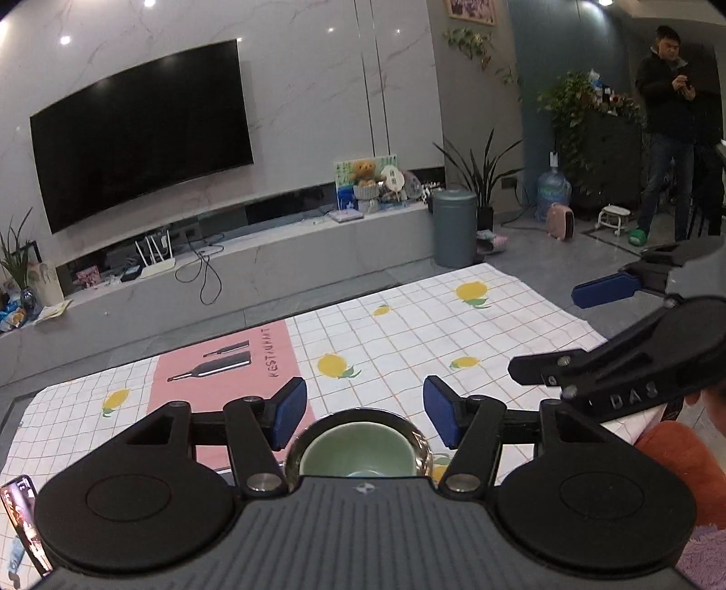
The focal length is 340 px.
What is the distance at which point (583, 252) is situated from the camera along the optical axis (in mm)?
1842

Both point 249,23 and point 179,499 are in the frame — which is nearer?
point 179,499

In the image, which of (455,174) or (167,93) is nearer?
(167,93)

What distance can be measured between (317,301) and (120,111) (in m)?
1.44

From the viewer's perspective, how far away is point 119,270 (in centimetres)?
151.6

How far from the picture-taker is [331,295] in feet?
5.59

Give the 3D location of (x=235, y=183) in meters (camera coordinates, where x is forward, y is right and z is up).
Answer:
(1.641, -0.684, 0.638)

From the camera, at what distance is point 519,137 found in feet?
7.04

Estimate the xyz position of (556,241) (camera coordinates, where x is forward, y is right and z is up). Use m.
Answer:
(2.033, 1.323, 0.423)

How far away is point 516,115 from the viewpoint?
81.18 inches

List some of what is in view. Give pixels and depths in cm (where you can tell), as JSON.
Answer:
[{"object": "standing person", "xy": [672, 132]}, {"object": "pale green bowl", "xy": [359, 449], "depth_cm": 28.3}, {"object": "shiny steel bowl", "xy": [420, 443], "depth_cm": 27.2}, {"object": "phone", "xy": [21, 518]}]

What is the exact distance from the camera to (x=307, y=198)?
1.86 m

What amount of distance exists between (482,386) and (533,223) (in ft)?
7.72

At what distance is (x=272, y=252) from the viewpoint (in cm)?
161.7

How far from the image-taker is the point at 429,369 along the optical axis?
1.731 ft

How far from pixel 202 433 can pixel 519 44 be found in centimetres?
288.3

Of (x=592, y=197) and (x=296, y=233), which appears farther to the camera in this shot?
(x=592, y=197)

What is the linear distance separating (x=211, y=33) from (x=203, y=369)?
1.72 m
